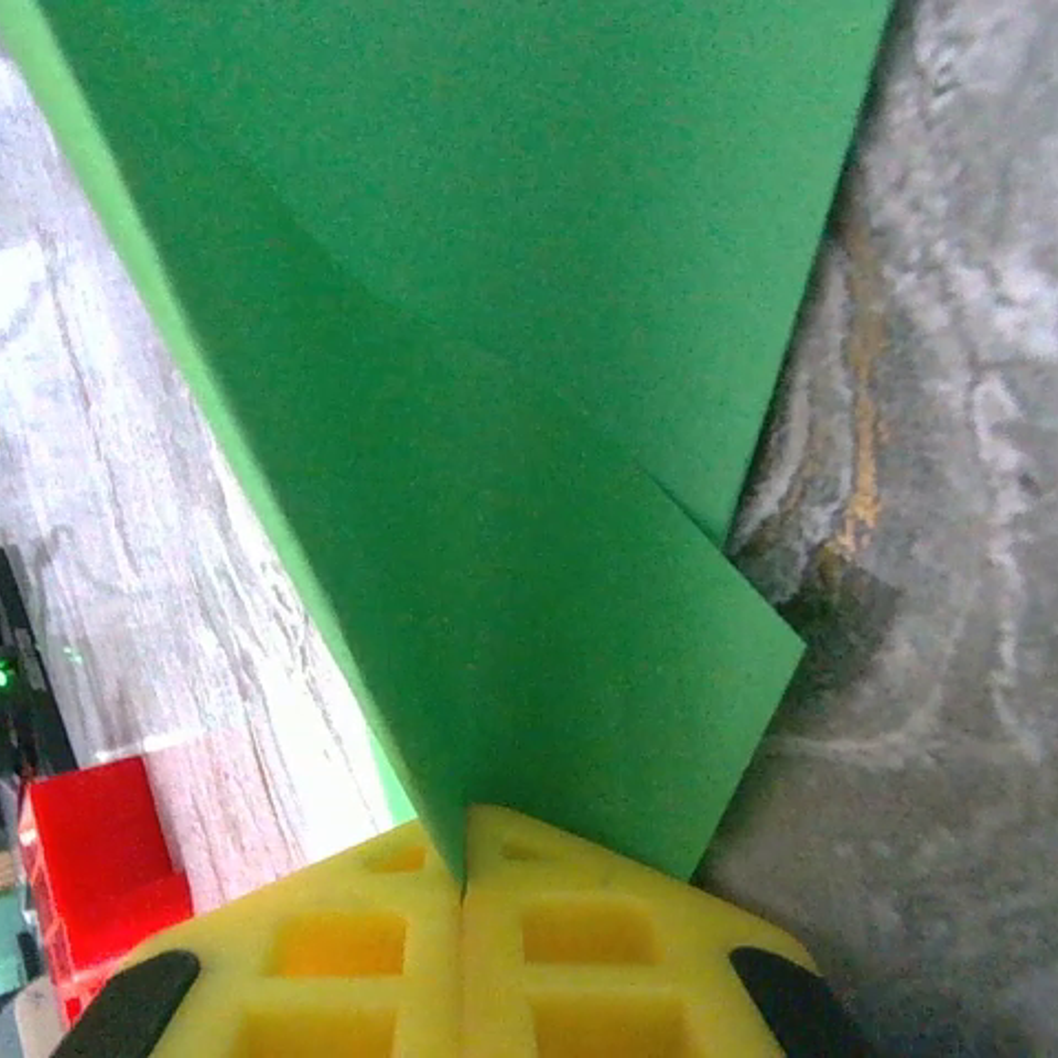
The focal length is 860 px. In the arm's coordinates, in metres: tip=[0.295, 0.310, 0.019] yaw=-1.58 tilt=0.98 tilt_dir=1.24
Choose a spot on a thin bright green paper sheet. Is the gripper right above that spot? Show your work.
Thin bright green paper sheet: pixel (470, 258)
Where the gripper would land: (519, 834)
Offset right in the image: about 0.012 m (measured parallel to the ground, though from here the point appears left of the landing spot)
Offset up in the image: about 0.060 m
Image right, in the arm's axes = (cos(yaw), sin(yaw)) = (cos(-1.58), sin(-1.58)) = (-0.009, -1.000)
Image up, in the arm's axes = (-sin(yaw), cos(yaw)) = (1.000, -0.009)
Move = offset right * image right + offset up * image up = 0.012 * (-0.009, -1.000) + 0.060 * (1.000, -0.009) = (0.060, -0.013) m
New position = tip + move = (0.295, 0.310) + (0.060, -0.013) = (0.355, 0.297) m
Distance to move = sqrt(0.060^2 + (-0.013)^2) = 0.061 m
Lined up (within 0.02 m)? 0.061 >= 0.02, so no
